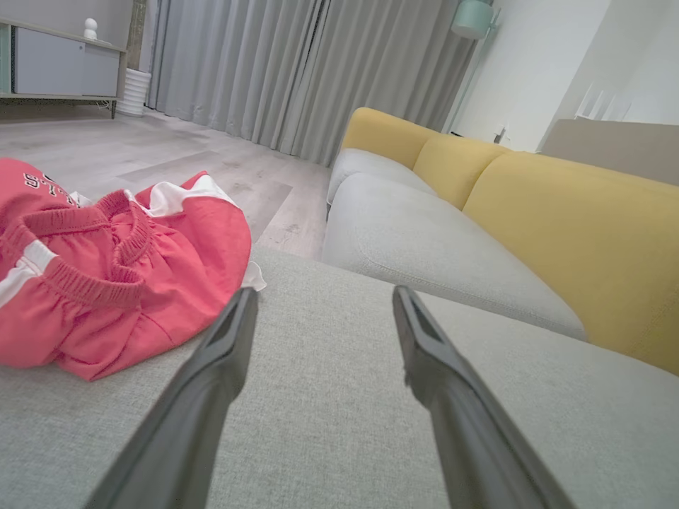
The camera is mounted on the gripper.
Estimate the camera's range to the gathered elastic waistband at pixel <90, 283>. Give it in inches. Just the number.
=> 7.6
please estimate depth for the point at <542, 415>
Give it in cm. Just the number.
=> 31.3
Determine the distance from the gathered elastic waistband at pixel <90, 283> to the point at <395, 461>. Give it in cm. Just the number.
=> 22.2
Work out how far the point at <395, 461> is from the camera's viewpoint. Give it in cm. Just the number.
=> 22.5
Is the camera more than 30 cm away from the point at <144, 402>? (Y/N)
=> N.
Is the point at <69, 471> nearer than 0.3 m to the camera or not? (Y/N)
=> Y.
